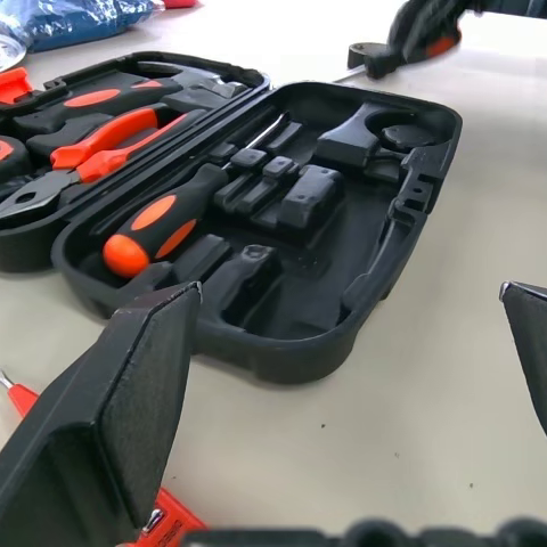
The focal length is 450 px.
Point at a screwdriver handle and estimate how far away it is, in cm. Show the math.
Pixel: (163, 222)
Opposite edges: (152, 202), (183, 238)
Size in pixels = √((183 − 152)² + (238 − 202)²) = 48 px
Actual size ≈ 2.3 cm
Depth = focal length × actual size / size in pixels = 450 × 2.3 / 48 = 21.6 cm
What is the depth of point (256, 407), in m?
0.171
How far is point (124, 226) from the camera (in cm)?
21.0
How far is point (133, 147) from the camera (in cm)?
25.9
